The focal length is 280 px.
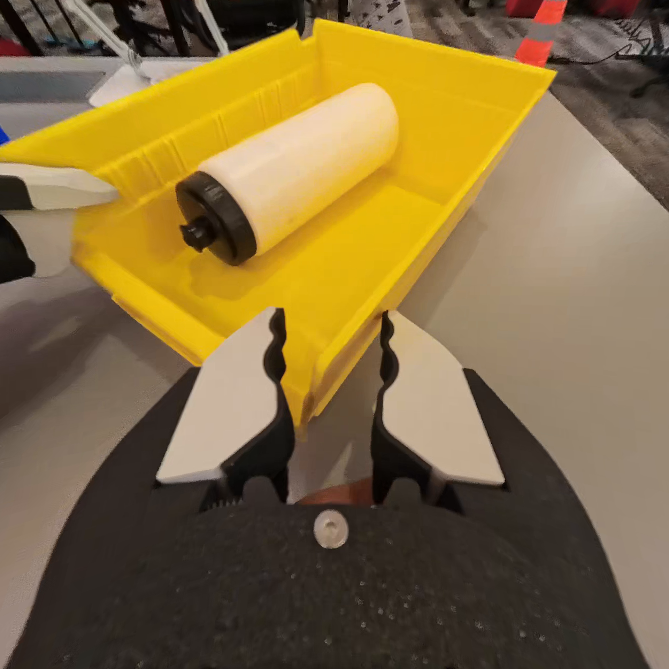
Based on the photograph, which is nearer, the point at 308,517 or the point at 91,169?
the point at 308,517

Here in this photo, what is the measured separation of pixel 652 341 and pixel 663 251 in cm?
11.2

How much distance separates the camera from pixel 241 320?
21.2 cm

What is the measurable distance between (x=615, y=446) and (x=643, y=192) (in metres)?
0.30

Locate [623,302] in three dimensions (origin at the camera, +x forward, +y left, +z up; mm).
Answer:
(224, -230, 25)

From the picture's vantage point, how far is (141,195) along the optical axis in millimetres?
201

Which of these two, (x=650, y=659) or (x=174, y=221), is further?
(x=174, y=221)

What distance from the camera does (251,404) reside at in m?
0.08

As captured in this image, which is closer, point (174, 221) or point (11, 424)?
point (11, 424)

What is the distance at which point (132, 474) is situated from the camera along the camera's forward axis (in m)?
0.06

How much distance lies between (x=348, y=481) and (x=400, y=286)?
112mm

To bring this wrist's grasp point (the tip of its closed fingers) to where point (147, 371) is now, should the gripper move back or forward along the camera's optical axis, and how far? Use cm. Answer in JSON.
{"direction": "forward", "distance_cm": 4.9}

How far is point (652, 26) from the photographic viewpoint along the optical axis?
263.4cm

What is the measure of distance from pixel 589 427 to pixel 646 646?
0.319 ft

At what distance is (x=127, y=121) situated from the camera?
0.18m

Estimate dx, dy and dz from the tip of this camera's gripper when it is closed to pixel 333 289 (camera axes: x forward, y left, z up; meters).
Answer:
(0.083, 0.000, 0.026)

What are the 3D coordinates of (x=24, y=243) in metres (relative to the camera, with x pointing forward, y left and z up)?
(0.153, 0.168, 0.050)

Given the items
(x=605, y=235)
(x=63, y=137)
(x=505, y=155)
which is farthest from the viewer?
(x=505, y=155)

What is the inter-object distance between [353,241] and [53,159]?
0.20 m

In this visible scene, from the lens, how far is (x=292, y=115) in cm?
26.8

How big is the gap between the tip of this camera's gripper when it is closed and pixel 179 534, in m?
0.11

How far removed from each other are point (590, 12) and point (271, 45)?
4.97 metres

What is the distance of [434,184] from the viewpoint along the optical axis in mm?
275

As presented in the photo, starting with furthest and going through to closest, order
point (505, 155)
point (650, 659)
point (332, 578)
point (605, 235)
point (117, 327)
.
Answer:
point (505, 155)
point (605, 235)
point (117, 327)
point (650, 659)
point (332, 578)

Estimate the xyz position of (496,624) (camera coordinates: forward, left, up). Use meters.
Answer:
(0.040, -0.023, -0.041)

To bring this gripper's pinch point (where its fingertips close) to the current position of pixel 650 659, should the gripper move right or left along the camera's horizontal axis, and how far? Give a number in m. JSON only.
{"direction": "right", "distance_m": 0.140}

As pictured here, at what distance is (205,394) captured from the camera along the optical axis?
0.08 metres
